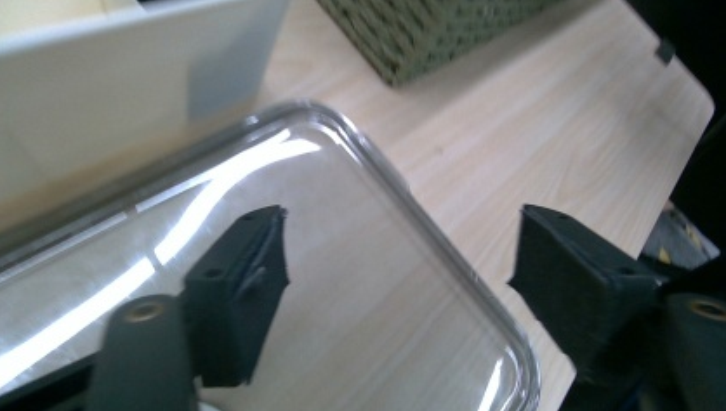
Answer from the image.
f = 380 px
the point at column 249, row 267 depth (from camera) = 7.5cm
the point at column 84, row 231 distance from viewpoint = 14.7cm
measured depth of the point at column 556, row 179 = 27.2cm
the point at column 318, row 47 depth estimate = 23.1cm
